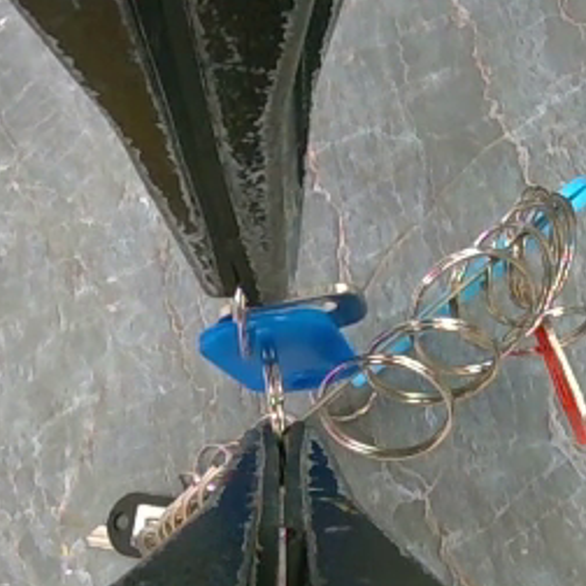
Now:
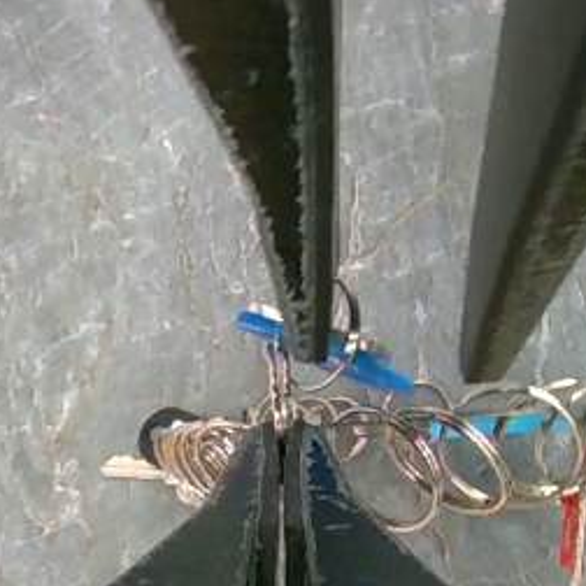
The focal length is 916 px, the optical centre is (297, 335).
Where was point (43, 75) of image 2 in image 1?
[13, 142]
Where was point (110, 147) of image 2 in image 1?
[87, 209]
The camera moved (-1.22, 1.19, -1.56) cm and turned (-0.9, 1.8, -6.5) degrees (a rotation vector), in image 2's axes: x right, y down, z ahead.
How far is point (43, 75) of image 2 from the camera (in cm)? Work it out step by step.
Same point in image 1: (13, 142)
Lens distortion: small
Corrected for the turn = (13, 142) rotated by (0.9, -1.8, 6.5) degrees = (5, 92)
Shift in x = 5 − 43 = -38 px
Pixels from centre = 5 − 297 = -292 px
Depth = (focal length × move right − pixels from centre × move ahead) ÷ shift = (916 × (-1.22) − (-292) × (-1.56)) ÷ (-38) = (-1117.52 − 455.52) ÷ (-38) = -1573.04 ÷ (-38) = 41.4 cm
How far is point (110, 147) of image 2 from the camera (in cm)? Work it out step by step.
Same point in image 1: (87, 209)
Lens distortion: small
Corrected for the turn = (87, 209) rotated by (0.9, -1.8, 6.5) degrees = (73, 168)
Shift in x = 73 − 110 = -37 px
Pixels from centre = 73 − 297 = -224 px
Depth = (focal length × move right − pixels from centre × move ahead) ÷ shift = (916 × (-1.22) − (-224) × (-1.56)) ÷ (-37) = (-1117.52 − 349.44) ÷ (-37) = -1466.96 ÷ (-37) = 39.6 cm
